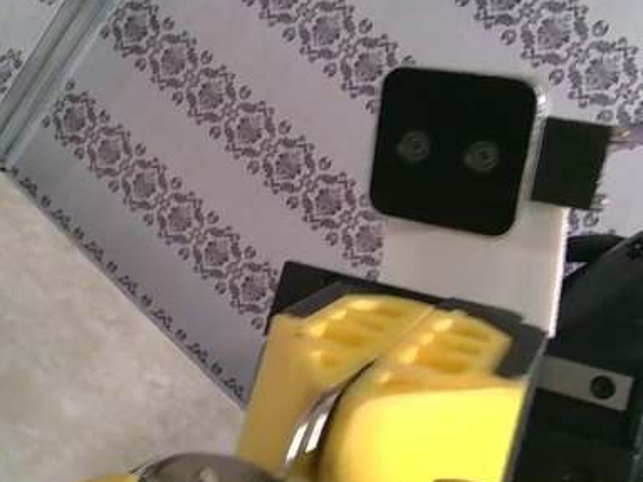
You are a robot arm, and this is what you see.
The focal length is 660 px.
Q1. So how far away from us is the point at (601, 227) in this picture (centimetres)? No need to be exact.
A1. From where the picture was taken, the point at (601, 227) is about 66 cm away.

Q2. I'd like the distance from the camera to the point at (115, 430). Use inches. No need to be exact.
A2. Measured from the camera, the point at (115, 430) is 20 in away.

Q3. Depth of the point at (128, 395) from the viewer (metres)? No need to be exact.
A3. Looking through the camera, the point at (128, 395) is about 0.56 m away.

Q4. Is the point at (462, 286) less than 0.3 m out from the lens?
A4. yep

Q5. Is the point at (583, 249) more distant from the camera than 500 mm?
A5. nope

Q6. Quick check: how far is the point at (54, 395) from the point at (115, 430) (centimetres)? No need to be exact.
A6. In the real scene, the point at (54, 395) and the point at (115, 430) are separated by 6 cm, point to point.

